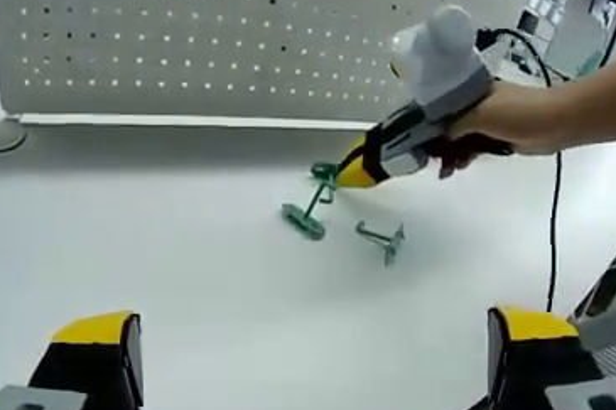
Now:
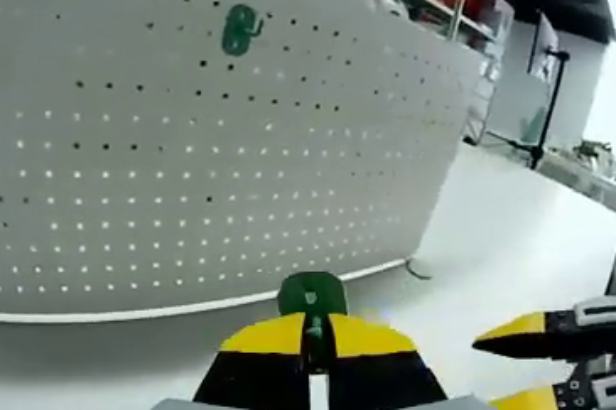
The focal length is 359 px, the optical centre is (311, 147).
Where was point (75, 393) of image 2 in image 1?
[128, 181]
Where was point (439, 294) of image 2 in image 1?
[491, 165]
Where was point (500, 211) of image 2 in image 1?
hidden
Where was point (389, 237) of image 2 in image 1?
hidden
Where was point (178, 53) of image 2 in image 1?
out of view
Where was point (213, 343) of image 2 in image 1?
[277, 153]
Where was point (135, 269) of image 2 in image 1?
[214, 67]
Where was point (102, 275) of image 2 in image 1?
[179, 71]
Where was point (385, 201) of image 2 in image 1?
hidden
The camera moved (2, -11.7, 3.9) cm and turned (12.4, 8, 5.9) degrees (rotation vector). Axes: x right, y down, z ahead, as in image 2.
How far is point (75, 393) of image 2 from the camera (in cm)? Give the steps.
Match in image 1: (128, 181)
Lens distortion: too large to triangulate
Estimated depth ≈ 21.4 cm
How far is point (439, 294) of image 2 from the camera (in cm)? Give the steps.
Match in image 1: (491, 165)
Lens distortion: too large to triangulate
Estimated depth ≈ 52.0 cm
